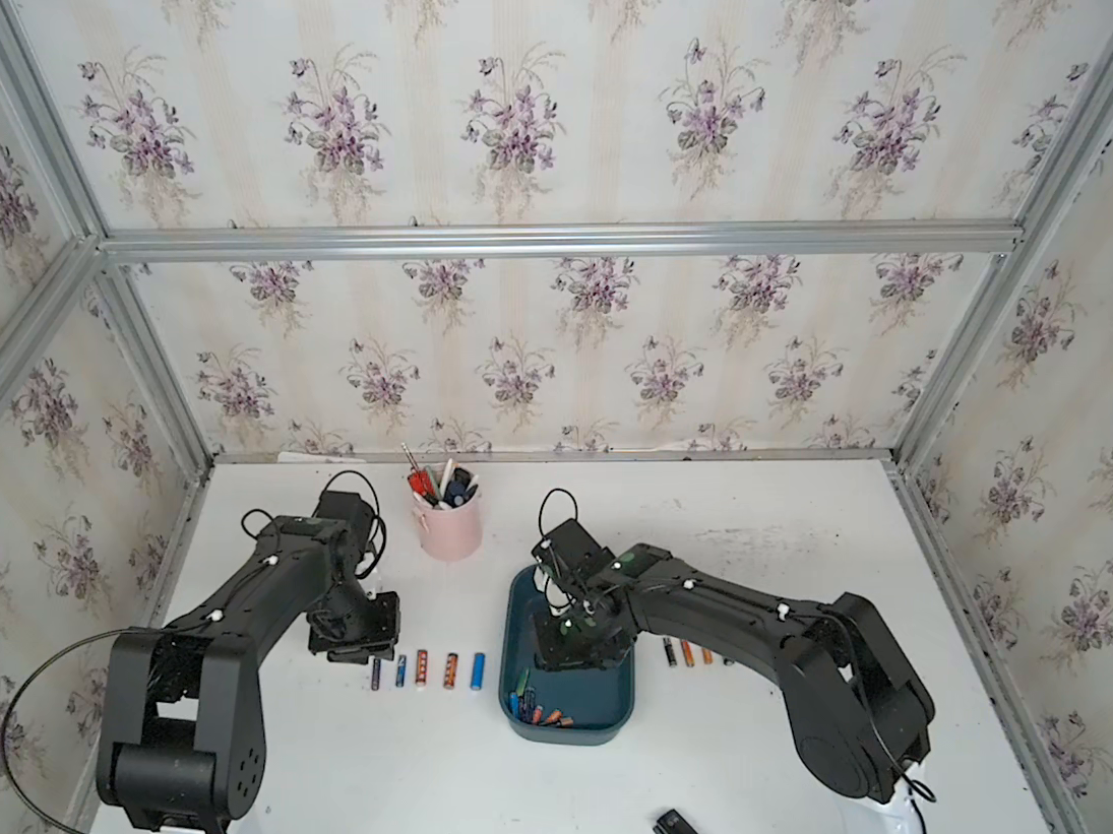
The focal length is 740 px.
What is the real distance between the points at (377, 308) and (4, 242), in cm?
43.6
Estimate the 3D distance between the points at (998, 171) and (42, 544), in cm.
125.7
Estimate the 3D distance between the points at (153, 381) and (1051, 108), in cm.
122.4
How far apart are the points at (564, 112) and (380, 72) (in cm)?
21.4
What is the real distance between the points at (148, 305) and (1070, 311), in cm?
121.9
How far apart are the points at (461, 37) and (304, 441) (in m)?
0.656
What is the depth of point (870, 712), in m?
0.548
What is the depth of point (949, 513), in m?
1.184
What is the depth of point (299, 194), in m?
0.934
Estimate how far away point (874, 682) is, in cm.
56.9
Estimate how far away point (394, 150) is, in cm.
90.2
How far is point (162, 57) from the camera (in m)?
0.818
